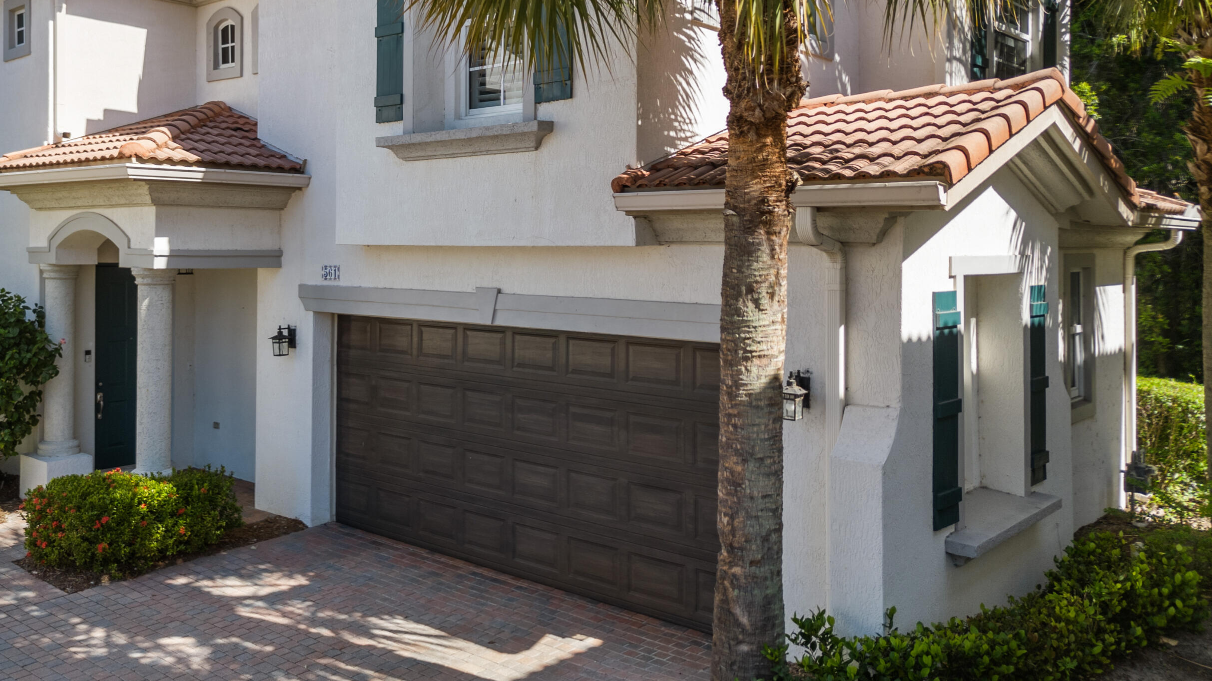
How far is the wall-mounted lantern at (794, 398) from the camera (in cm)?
703.9
